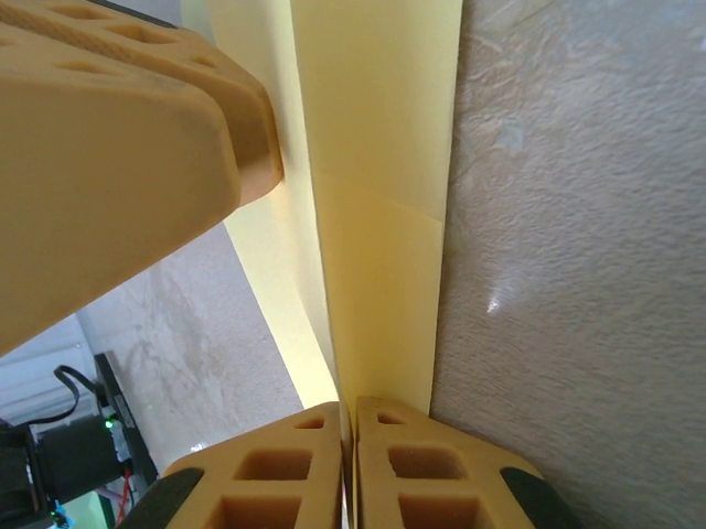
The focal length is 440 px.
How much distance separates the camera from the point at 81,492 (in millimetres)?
371

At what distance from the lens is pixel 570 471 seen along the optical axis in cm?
6.1

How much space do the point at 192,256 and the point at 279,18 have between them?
108 mm

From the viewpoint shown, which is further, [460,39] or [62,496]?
[62,496]

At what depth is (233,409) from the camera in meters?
0.17

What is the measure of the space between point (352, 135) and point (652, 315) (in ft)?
0.17

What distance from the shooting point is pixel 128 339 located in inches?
12.94

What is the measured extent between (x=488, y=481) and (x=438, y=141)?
49 millimetres

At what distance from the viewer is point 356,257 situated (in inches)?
3.12

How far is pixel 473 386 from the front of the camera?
72 mm

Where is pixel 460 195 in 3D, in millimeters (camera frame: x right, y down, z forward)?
(17, -10, 66)

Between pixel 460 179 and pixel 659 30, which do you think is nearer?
pixel 659 30

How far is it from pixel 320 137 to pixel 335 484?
0.189ft

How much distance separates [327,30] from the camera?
7.3cm

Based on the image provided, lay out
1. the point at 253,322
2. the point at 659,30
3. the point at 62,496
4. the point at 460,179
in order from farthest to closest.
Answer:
the point at 62,496, the point at 253,322, the point at 460,179, the point at 659,30

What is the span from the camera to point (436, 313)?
2.89 inches

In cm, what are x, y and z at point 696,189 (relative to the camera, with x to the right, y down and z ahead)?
(3.5, -0.7, 4.4)
